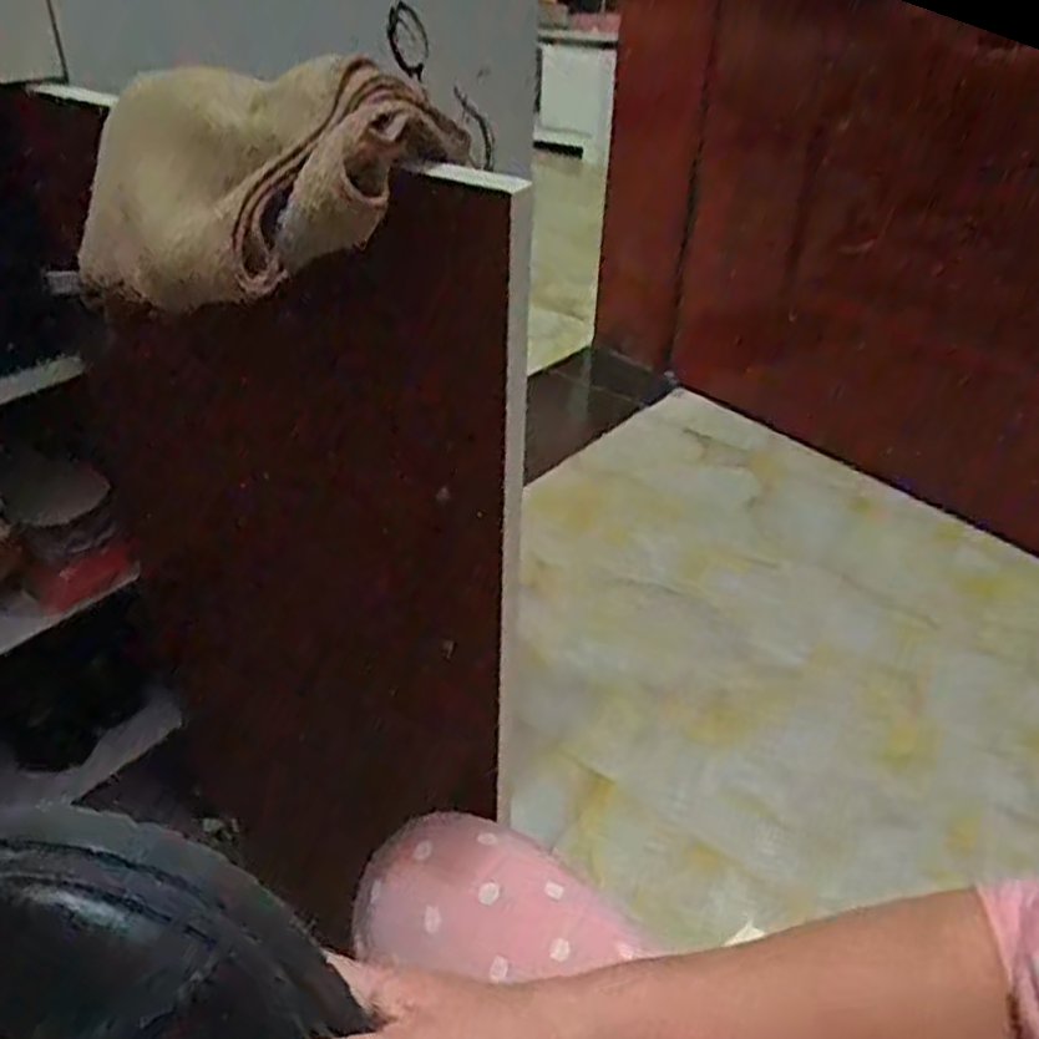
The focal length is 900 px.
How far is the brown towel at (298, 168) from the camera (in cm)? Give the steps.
Endpoints: (90, 188), (468, 161)
True size ~ 15.0 cm
Apparent size = sqrt((468 - 90)**2 + (188 - 161)**2) = 379 px
Depth = focal length * true size / apparent size = 900 * 15.0 / 379 = 35.6 cm
